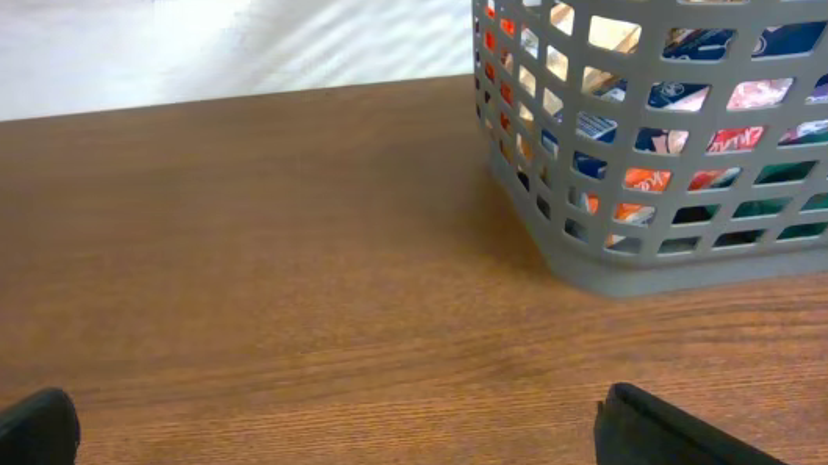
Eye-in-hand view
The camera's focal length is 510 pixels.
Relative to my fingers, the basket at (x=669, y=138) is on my right.
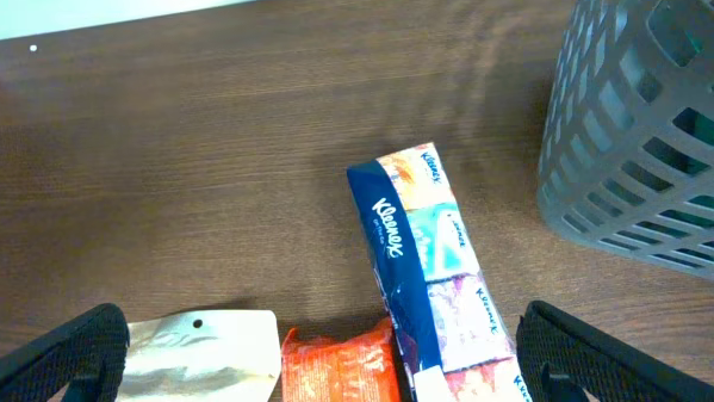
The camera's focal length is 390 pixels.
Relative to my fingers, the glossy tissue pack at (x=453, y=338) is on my right.
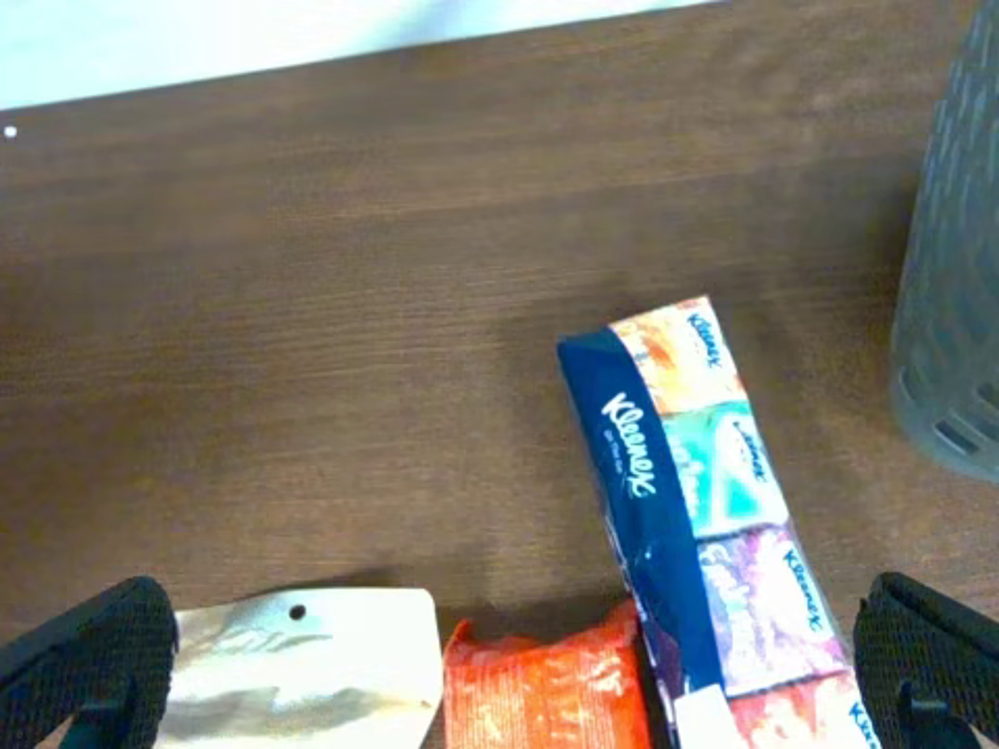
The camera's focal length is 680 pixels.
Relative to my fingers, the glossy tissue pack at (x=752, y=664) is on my right.
